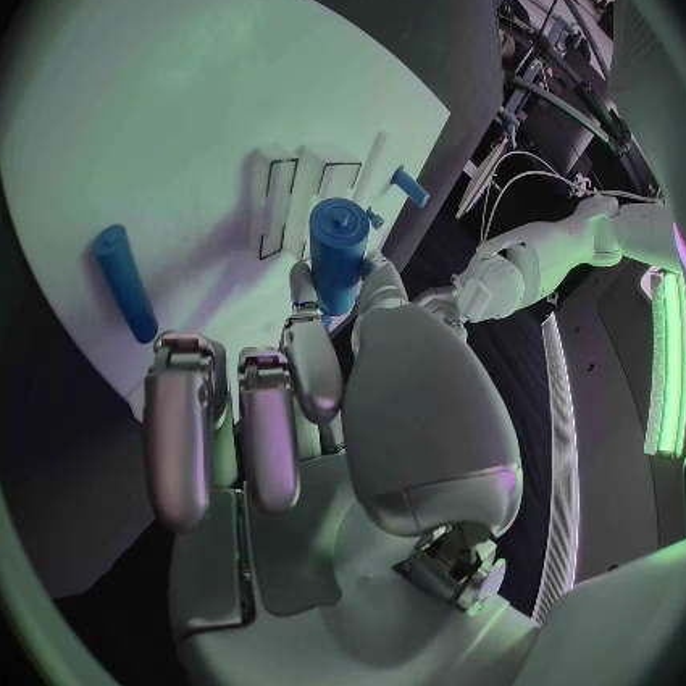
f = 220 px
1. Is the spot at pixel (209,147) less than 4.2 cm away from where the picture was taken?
no
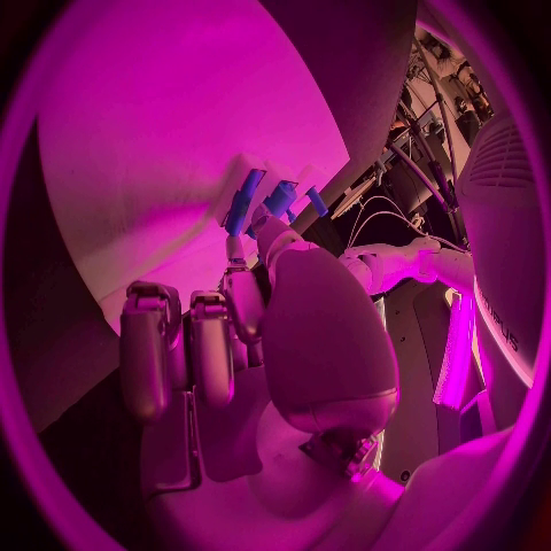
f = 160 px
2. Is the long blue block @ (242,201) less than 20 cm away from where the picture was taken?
yes
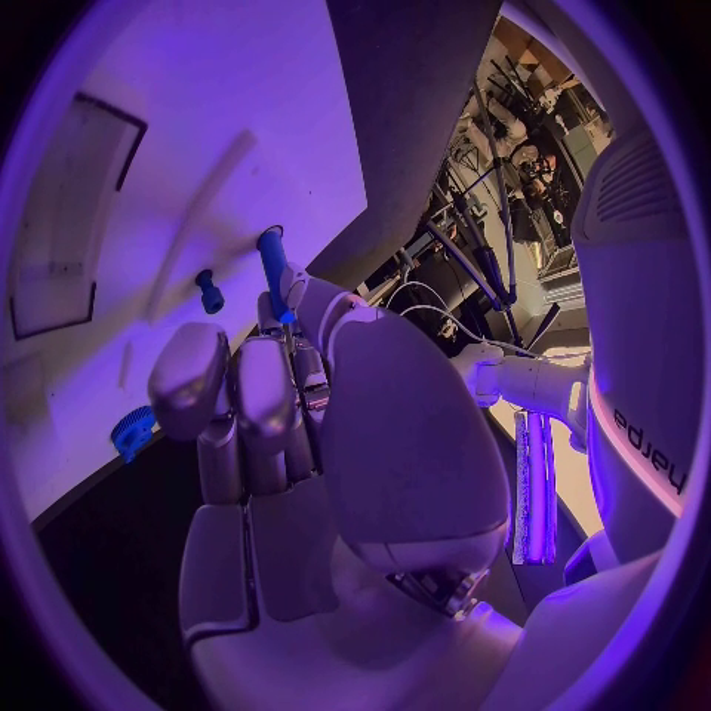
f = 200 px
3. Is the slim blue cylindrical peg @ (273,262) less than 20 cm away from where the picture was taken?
yes
